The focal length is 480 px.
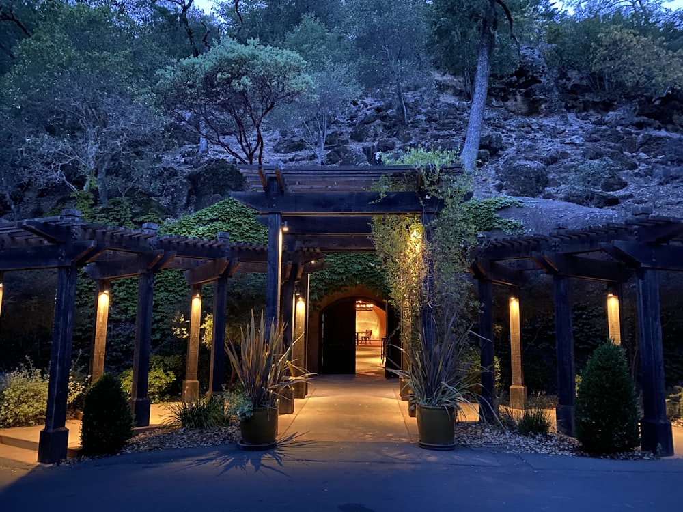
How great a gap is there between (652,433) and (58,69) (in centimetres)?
1396

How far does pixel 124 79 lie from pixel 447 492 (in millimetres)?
13148

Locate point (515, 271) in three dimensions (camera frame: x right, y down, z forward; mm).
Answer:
(2732, 242, 7570)

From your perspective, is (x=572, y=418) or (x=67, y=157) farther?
(x=67, y=157)

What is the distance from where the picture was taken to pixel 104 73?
1228 cm

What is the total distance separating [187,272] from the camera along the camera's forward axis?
7910 mm

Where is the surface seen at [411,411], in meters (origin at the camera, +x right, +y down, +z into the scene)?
(0.92, 2.05, 6.34)

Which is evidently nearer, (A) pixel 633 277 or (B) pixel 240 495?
(B) pixel 240 495

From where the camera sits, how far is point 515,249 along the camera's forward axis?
642 centimetres

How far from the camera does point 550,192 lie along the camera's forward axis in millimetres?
13891

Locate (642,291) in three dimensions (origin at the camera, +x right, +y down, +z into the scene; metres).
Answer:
(3.28, 0.38, 5.25)

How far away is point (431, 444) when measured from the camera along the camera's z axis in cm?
476

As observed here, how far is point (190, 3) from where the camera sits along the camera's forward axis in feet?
61.3

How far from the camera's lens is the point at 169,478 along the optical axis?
3.88 meters

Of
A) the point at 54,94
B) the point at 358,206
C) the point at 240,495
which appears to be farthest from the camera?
the point at 54,94

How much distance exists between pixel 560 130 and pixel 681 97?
4074 mm

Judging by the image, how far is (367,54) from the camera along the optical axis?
730 inches

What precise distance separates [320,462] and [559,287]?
153 inches

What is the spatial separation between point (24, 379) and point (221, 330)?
2827 mm

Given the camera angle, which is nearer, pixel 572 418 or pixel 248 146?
pixel 572 418

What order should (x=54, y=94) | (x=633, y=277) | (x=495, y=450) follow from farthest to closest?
1. (x=54, y=94)
2. (x=633, y=277)
3. (x=495, y=450)

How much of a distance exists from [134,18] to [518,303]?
17.6m

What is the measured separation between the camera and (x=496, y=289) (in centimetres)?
1016
